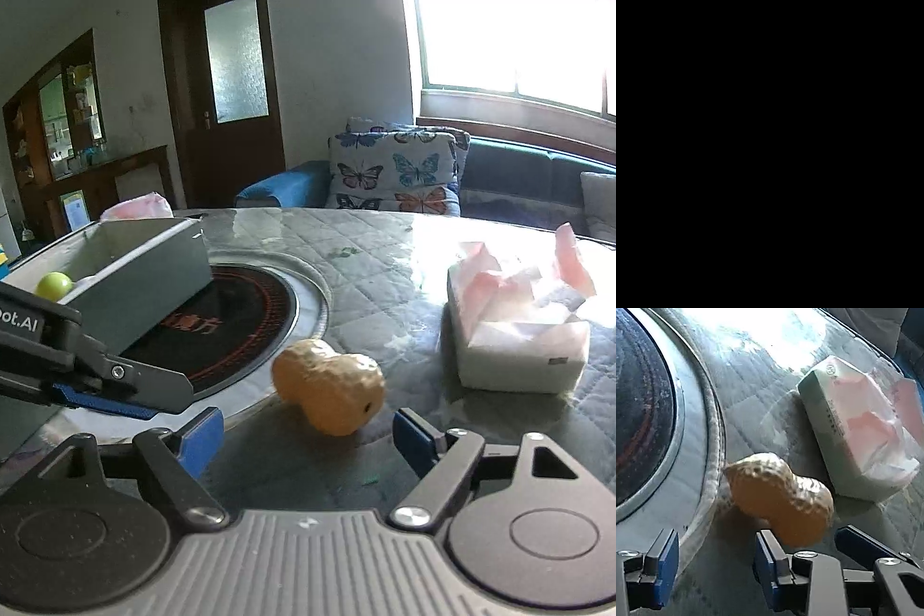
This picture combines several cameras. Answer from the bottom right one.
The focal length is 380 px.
How wide must the gripper open to fit around the peanut toy at column 780, row 496? Report lengths in millimeters. Digits only.
35
Longest side of the peanut toy at column 780, row 496 — how long? Report lengths in millimeters. Digits only.
70
What is the distance between the camera and the tissue box at column 859, row 430? Report lengths in millimeters. Digits only.
295
